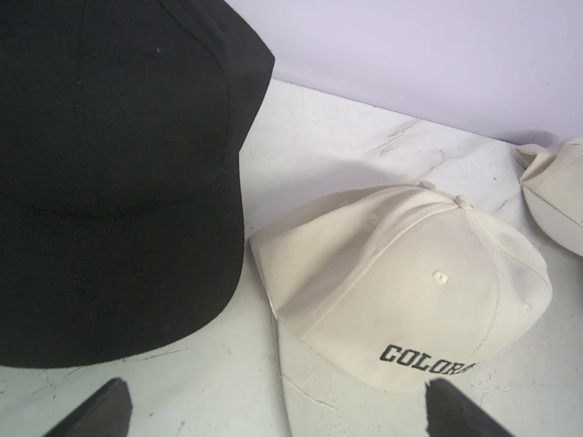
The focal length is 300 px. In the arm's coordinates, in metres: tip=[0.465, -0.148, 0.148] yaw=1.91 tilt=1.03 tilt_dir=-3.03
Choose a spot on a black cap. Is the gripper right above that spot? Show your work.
Black cap: pixel (84, 78)
Spot straight below the gripper: (214, 403)
Gap right in the image ≈ -0.091 m
Gap up in the image ≈ 0.120 m
Image right, in the arm's axes = (cos(yaw), sin(yaw)) = (cos(1.91), sin(1.91)) = (-0.333, 0.943)
Image up, in the arm's axes = (-sin(yaw), cos(yaw)) = (-0.943, -0.333)
Move = gap right * image right + gap up * image up = -0.091 * (-0.333, 0.943) + 0.120 * (-0.943, -0.333) = (-0.083, -0.126) m
New position = tip + move = (0.465, -0.148) + (-0.083, -0.126) = (0.382, -0.274) m
Distance to move = sqrt((-0.083)^2 + (-0.126)^2) = 0.151 m
Lined up (within 0.02 m)? 0.151 >= 0.02, so no
